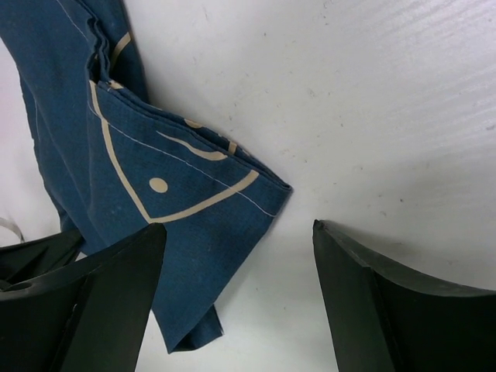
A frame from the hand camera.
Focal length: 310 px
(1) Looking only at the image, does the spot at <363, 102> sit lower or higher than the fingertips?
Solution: Higher
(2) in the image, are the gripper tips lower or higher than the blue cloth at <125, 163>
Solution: Lower
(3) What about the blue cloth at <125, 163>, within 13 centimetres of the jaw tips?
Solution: Yes
